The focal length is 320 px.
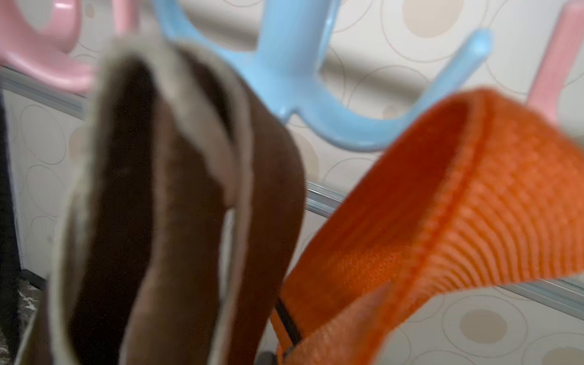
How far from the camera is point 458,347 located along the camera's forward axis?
1.602ft

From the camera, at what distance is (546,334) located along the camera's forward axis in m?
0.441

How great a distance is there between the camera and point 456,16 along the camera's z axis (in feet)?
1.130

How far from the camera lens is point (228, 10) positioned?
1.323 ft

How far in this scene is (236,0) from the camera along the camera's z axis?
0.396 m

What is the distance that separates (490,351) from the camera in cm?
47.5

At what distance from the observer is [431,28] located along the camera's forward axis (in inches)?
13.93

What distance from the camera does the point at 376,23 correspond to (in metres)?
0.366

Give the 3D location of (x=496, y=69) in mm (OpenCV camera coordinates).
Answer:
(216, -112, 351)

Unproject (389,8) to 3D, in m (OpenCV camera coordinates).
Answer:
(0.106, -0.177, 0.357)

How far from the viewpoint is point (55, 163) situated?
0.584 meters
